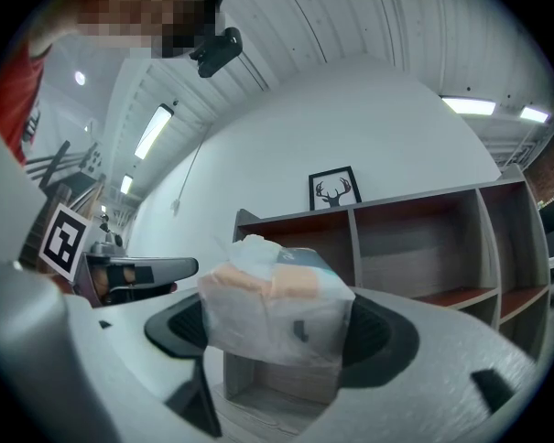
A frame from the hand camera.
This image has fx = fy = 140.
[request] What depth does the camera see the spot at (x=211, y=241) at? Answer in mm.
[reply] About 657 mm.
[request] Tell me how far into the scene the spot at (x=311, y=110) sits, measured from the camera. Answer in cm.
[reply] About 64.0 cm.
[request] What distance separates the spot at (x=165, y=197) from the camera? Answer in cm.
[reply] About 141.3 cm.
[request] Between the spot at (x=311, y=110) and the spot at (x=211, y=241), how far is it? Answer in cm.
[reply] About 89.7 cm.
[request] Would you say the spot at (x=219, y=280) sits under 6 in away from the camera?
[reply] Yep.
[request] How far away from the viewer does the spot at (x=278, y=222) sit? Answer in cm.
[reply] About 35.6 cm.
